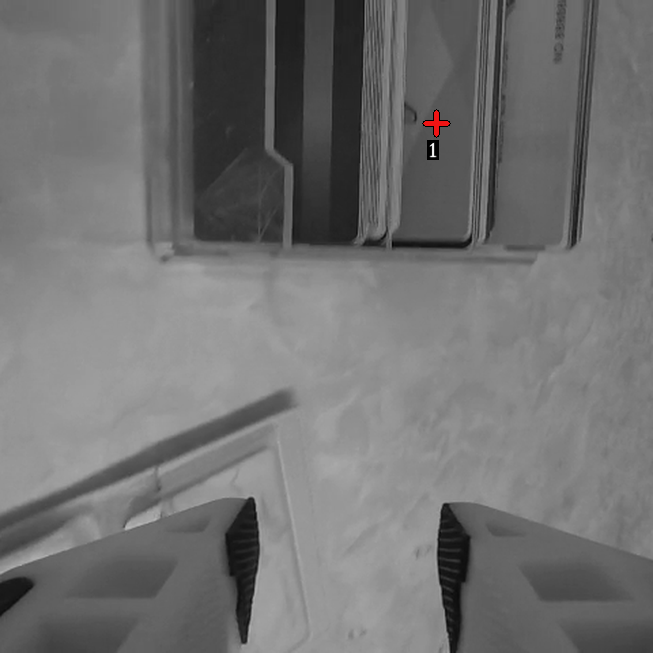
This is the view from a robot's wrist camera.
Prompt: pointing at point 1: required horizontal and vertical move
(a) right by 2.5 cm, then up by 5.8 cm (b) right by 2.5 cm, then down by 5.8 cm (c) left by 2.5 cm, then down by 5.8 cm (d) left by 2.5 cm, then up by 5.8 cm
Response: (a)

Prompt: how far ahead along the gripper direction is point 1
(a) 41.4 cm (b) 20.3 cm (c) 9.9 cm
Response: (c)

